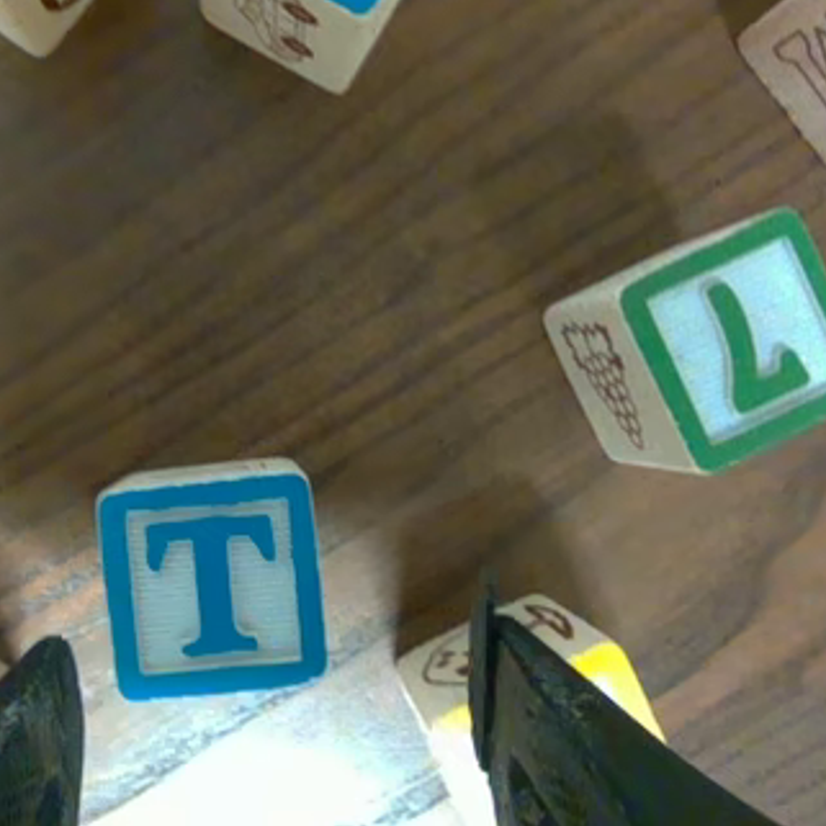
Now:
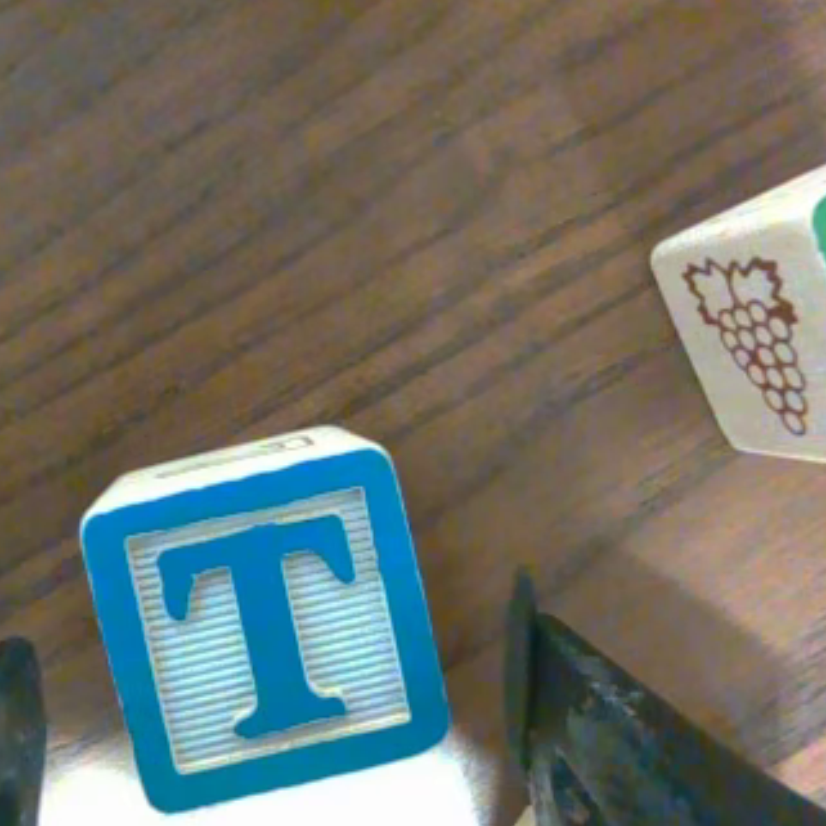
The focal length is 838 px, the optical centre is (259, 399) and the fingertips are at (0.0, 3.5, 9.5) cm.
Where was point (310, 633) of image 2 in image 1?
[241, 594]
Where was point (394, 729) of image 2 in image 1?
[290, 665]
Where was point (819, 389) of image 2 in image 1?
[644, 415]
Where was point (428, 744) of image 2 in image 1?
[309, 677]
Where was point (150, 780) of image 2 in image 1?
[122, 678]
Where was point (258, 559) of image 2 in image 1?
[212, 538]
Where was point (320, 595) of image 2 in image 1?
[251, 569]
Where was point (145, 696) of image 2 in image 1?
[126, 621]
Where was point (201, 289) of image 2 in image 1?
[212, 348]
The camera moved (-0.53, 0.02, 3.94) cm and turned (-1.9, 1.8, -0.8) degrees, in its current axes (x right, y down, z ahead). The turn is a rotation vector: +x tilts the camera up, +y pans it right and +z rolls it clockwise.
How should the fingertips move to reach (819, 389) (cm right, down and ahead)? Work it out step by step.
Same point in image 1: (644, 415)
Lens distortion: small
Without the rotation = (644, 415) rotated by (1.9, -1.8, 0.8) degrees = (612, 392)
Parallax in x = 612 - 819 = -207 px
Pixels from centre = 612 - 259 = 353 px
Depth = (focal length · move right - pixels from centre · move ahead) / parallax = (838 · (-0.53) - 353 · 3.94) / (-207) = (-444.14 - 1390.82) / (-207) = -1834.96 / (-207) = 8.9 cm
Right of the camera = (x - centre x) · depth / focal length = (819 - 259) · 8.9 / 838 = 5.9 cm
Down from the camera = (y - centre y) · depth / focal length = (389 - 399) · 8.9 / 838 = -0.1 cm
From the fingertips = (right, down, depth) - fingertips = (5.9, -0.1, 8.9) - (0.0, 3.5, 9.5) = (5.9, -3.6, -0.6) cm
Would closing now pinch that exact spot? no
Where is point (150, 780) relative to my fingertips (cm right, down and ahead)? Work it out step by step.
Same point in image 1: (122, 678)
Lens distortion: small
Without the rotation = (122, 678) rotated by (1.9, -1.8, 0.8) degrees = (93, 647)
Parallax in y = 647 - 780 = -133 px
Pixels from centre = 647 - 399 = 248 px
Depth = (focal length · move down - pixels from centre · move ahead) / parallax = (838 · 0.02 - 248 · 3.94) / (-133) = (16.76 - 977.12) / (-133) = -960.36 / (-133) = 7.2 cm
Right of the camera = (x - centre x) · depth / focal length = (150 - 259) · 7.2 / 838 = -0.9 cm
Down from the camera = (y - centre y) · depth / focal length = (780 - 399) · 7.2 / 838 = 3.3 cm
From the fingertips = (right, down, depth) - fingertips = (-0.9, 3.3, 7.2) - (0.0, 3.5, 9.5) = (-0.9, -0.2, -2.3) cm
Would closing now pinch that exact spot? maybe
